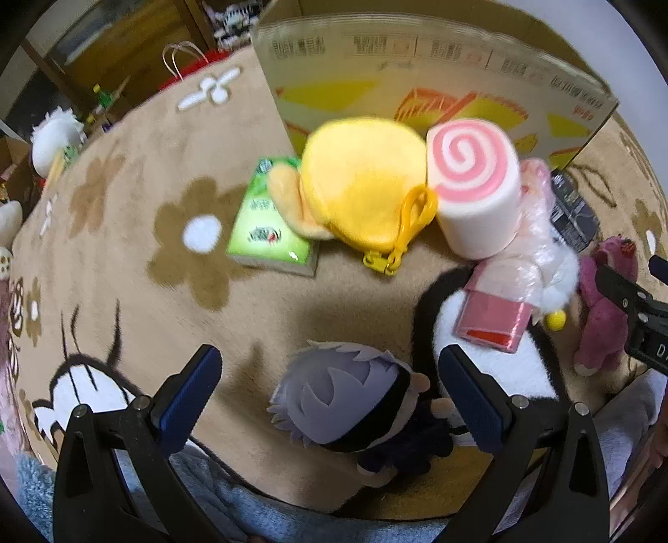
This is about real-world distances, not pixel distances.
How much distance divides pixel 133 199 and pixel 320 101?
8.44 inches

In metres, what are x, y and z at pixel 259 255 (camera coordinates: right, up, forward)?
(-0.040, 0.010, 0.142)

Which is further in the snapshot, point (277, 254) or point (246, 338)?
point (246, 338)

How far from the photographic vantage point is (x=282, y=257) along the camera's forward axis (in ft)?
0.458

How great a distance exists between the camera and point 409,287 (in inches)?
6.21

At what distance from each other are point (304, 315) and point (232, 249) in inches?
2.40

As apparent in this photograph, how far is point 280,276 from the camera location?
0.552 feet

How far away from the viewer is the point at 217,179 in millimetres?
195

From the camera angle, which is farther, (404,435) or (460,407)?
(404,435)

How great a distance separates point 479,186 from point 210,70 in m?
0.377

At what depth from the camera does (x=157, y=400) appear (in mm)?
62

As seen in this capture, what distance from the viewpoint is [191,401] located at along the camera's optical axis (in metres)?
0.073

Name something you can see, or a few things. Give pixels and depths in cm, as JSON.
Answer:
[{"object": "grey-haired doll", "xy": [351, 401], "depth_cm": 10.2}]

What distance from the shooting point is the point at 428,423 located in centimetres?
11.8

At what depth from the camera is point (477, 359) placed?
0.140 m

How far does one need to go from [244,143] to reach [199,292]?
135mm

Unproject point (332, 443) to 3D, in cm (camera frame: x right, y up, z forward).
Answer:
(0.1, -8.5, 10.8)

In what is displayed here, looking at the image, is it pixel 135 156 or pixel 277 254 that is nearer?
pixel 277 254
